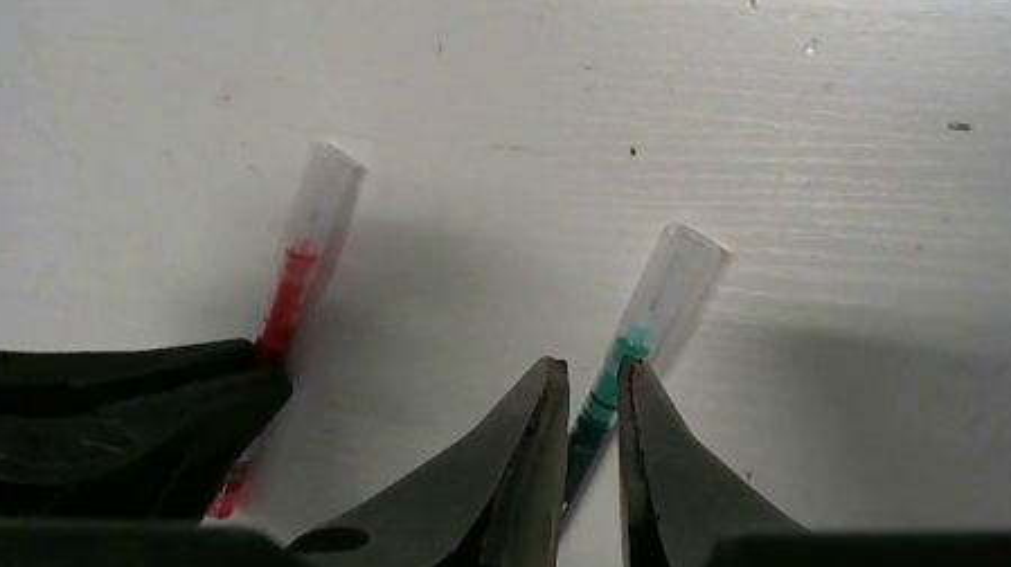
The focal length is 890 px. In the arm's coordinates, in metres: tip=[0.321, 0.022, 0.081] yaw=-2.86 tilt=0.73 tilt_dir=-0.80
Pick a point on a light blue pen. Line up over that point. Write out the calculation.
Light blue pen: pixel (683, 268)
Spot straight below the gripper: (718, 283)
Offset right in the image ≈ -0.009 m
Offset up in the image ≈ 0.003 m
Image right, in the arm's axes = (cos(yaw), sin(yaw)) = (cos(-2.86), sin(-2.86)) = (-0.961, -0.278)
Image up, in the arm's axes = (-sin(yaw), cos(yaw)) = (0.278, -0.961)
Move = offset right × image right + offset up × image up = -0.009 × (-0.961, -0.278) + 0.003 × (0.278, -0.961) = (0.009, 0.000) m
Target = tip + move = (0.321, 0.022) + (0.009, 0.000) = (0.330, 0.022) m
Length of the move = √(0.009² + 0.000²) = 0.009 m
Lined up before moving (within 0.02 m)? 0.009 < 0.02, so yes
